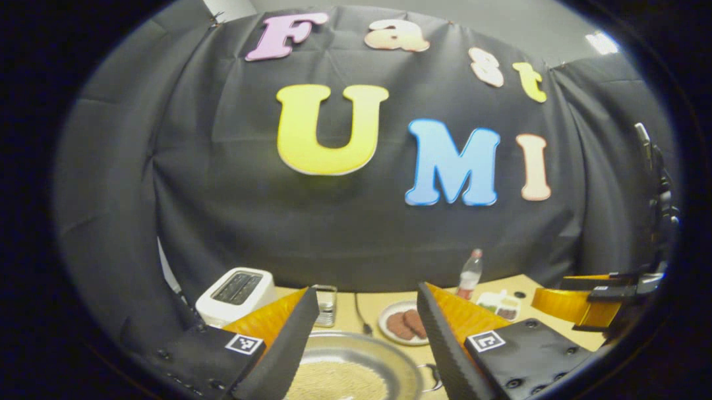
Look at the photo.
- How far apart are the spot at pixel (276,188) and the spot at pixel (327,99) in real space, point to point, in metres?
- 0.346 m
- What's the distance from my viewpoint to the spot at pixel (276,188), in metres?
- 0.603 m
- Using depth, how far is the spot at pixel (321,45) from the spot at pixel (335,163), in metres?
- 0.513 m
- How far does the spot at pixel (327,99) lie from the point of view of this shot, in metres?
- 0.579 m
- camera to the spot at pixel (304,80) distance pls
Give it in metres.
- 0.561 m
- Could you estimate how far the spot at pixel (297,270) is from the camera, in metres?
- 0.666 m
